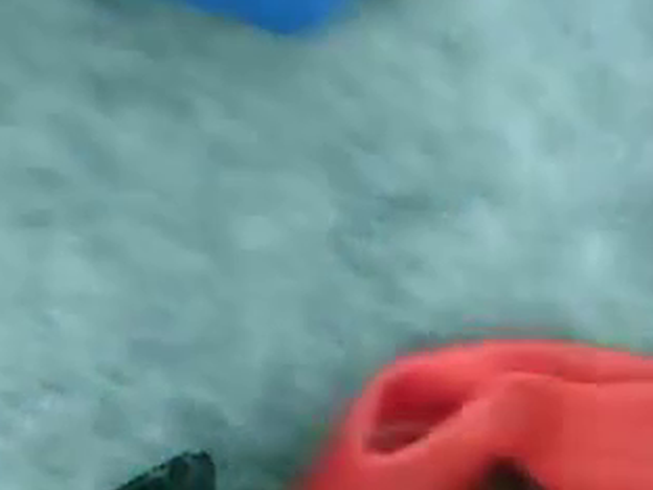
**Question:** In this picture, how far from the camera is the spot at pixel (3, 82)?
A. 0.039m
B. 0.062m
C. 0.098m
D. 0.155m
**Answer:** C.

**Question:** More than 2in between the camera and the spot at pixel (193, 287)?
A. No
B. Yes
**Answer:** B.

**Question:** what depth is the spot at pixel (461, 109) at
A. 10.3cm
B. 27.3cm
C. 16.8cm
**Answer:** A.

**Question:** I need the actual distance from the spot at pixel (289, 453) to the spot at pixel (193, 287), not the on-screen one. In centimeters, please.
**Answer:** 2.4cm.

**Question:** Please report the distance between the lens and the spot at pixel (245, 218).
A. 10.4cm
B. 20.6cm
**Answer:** A.

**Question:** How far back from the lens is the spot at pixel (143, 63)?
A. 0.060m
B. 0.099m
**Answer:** B.

